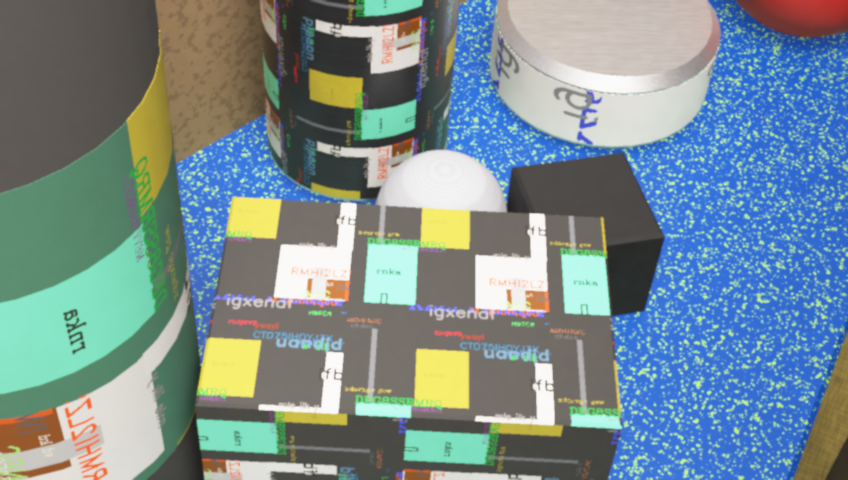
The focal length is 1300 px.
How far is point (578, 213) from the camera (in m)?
0.409
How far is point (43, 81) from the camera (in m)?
0.231
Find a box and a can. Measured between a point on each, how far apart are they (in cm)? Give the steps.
Box: pixel (408, 346), depth ≈ 34.1 cm
Can: pixel (604, 66), depth ≈ 46.4 cm
Offset in the image plane ≈ 11.3 cm
Depth offset = 46.4 − 34.1 = 12.3 cm
Distance = √(offset in the image plane² + depth offset²) = √(11.3² + 12.3²) = 16.7 cm
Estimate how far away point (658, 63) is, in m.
0.467
